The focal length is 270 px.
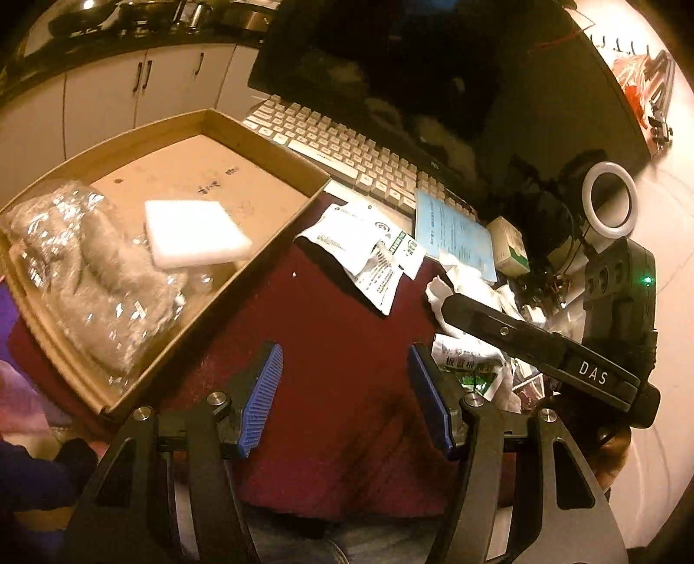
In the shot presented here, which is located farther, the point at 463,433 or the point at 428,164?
the point at 428,164

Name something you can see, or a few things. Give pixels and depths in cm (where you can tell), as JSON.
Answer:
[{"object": "ring light", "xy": [609, 208]}, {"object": "small box", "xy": [511, 252], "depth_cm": 42.1}, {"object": "keyboard", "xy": [347, 152], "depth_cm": 35.8}, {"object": "shallow cardboard box", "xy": [274, 231]}, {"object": "dark monitor", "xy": [434, 65], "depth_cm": 28.0}]

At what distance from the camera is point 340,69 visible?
0.306m

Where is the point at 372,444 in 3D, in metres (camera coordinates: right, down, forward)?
(0.023, 0.123, 0.180)

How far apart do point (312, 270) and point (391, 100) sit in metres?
0.301

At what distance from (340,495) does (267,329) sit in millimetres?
137

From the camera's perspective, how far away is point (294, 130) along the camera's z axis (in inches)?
13.21

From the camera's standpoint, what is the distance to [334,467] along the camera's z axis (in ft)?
0.520

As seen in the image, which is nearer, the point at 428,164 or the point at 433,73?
the point at 433,73

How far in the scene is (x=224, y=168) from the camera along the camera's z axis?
0.870 feet

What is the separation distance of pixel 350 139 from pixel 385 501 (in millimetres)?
447

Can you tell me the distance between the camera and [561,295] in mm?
445

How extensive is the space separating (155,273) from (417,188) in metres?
0.390

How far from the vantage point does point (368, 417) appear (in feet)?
0.632

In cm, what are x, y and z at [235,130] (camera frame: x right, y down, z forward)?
(-13.2, -18.9, 27.4)

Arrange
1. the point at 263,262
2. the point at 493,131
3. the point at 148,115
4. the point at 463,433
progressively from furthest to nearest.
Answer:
1. the point at 148,115
2. the point at 493,131
3. the point at 263,262
4. the point at 463,433

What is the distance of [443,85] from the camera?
304mm

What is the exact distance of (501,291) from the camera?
420mm
